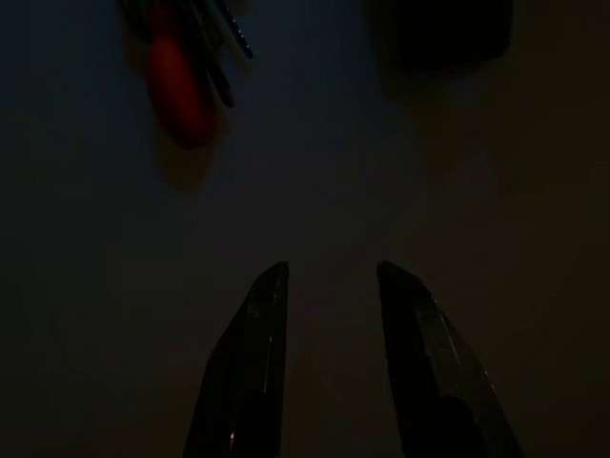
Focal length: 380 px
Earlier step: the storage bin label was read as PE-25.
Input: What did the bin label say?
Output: It said PE-25.
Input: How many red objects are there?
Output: There is one red object.
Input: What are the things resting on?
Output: They are on a smooth, plain surface in dim light.
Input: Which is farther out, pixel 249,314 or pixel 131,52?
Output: pixel 131,52
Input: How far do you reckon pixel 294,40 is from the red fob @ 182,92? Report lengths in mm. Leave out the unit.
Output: 56
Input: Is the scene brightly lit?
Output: No, it's very dark.
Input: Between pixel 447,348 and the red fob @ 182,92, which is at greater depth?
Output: red fob @ 182,92
